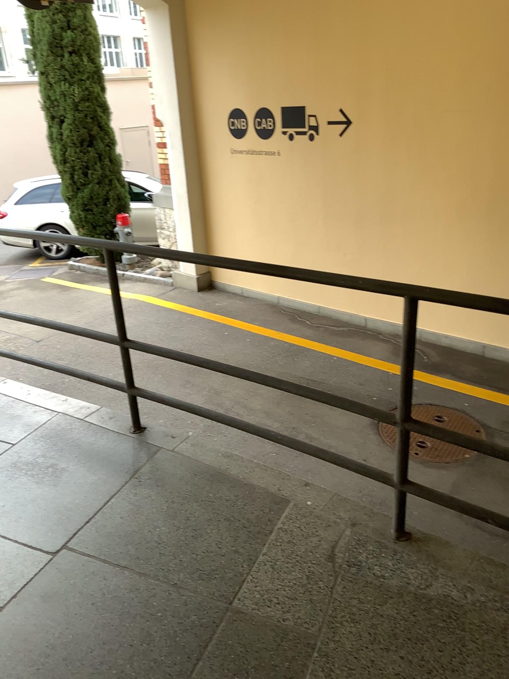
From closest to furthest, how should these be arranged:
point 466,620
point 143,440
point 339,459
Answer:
1. point 466,620
2. point 339,459
3. point 143,440

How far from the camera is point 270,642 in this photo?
1645 mm

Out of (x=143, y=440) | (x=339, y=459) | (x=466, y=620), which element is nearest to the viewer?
(x=466, y=620)

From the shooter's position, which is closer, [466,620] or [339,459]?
[466,620]

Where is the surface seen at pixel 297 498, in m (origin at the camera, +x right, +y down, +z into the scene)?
(0.17, 0.65, 2.21)

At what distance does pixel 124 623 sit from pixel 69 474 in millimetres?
851

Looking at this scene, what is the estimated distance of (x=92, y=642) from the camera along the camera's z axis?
1681mm

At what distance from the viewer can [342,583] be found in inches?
71.7

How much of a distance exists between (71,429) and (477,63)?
13.7 feet

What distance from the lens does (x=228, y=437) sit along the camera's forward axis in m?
3.22

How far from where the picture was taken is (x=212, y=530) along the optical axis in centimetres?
207

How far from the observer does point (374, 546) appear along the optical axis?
6.40 ft

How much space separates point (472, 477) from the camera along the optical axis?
3523 millimetres

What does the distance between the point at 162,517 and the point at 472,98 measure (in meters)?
4.39

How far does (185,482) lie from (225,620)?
0.70 metres

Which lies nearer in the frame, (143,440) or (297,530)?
(297,530)

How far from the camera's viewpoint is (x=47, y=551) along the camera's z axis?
2.02 metres

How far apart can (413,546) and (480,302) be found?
923mm

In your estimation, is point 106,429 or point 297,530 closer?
point 297,530

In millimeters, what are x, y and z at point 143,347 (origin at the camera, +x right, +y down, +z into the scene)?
(-482, 67, 2461)

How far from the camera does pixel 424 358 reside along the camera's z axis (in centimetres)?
496

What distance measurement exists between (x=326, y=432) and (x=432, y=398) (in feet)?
3.34

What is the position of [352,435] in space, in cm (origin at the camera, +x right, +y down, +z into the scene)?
(74, 77, 420)
